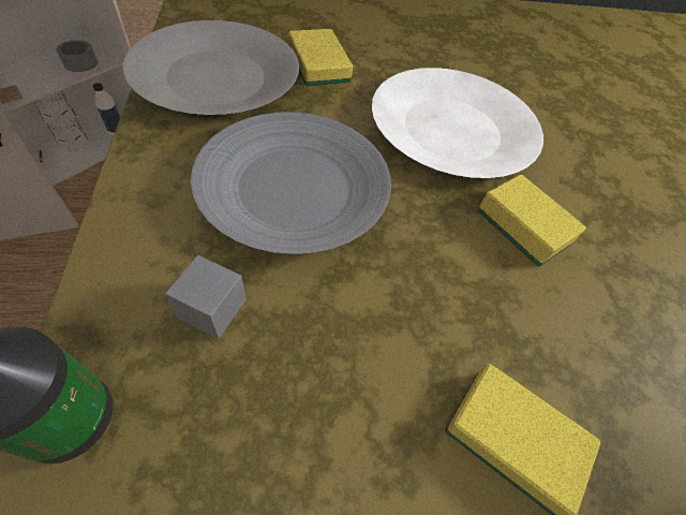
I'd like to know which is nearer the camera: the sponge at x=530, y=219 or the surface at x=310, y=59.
the sponge at x=530, y=219
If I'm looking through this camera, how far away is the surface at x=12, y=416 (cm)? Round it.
about 22 cm
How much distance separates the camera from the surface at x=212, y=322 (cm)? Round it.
about 33 cm
